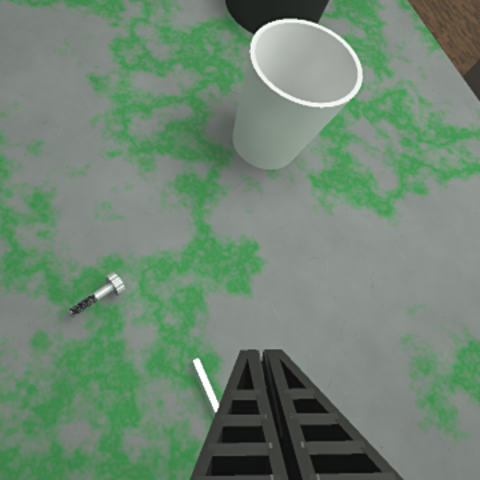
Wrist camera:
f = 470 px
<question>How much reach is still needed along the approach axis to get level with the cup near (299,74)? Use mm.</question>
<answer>289 mm</answer>
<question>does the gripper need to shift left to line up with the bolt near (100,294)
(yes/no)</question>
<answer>Yes</answer>
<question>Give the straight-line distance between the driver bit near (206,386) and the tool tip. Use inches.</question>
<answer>7.6 in</answer>
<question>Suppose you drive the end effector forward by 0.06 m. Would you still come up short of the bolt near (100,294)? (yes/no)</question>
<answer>Yes</answer>
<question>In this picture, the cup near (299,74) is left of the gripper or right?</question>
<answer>Right</answer>
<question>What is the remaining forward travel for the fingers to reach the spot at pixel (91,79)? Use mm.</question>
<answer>318 mm</answer>
